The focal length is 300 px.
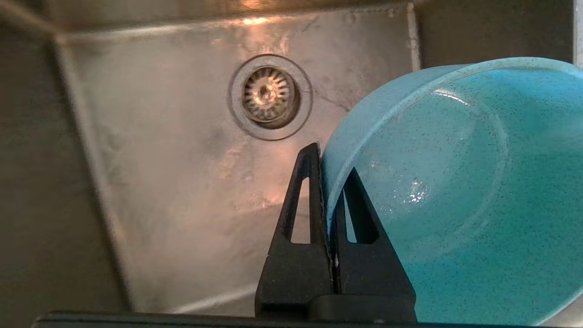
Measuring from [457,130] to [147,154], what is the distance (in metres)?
0.343

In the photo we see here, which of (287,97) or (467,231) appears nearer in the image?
(467,231)

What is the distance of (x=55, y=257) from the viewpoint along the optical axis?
259 mm

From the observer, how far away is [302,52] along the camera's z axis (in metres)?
0.409

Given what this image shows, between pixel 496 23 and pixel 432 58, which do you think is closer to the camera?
pixel 496 23

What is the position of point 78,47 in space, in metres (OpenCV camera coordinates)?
(-0.241, -0.137, 0.330)

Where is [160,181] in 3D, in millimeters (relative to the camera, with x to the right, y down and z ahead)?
(-171, 16, 381)

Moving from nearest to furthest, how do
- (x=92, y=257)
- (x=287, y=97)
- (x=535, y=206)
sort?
1. (x=535, y=206)
2. (x=92, y=257)
3. (x=287, y=97)

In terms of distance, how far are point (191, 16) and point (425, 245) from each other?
1.116 feet

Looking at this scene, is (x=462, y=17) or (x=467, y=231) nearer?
(x=467, y=231)

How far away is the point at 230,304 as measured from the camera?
419mm

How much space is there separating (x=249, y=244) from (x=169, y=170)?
0.151 m

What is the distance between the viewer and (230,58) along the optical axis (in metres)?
0.382

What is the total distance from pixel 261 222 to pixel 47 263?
243mm

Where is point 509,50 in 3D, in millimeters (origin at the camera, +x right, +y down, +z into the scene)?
(249, -135, 337)

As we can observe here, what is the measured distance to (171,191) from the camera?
38.7 cm

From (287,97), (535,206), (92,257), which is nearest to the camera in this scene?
(535,206)

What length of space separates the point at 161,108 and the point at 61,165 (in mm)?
122

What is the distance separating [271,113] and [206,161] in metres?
0.109

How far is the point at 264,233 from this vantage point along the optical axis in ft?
1.414

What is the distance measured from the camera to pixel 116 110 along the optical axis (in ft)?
1.157

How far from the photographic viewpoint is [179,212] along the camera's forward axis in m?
0.394

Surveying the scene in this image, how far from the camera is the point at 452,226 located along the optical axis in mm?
180
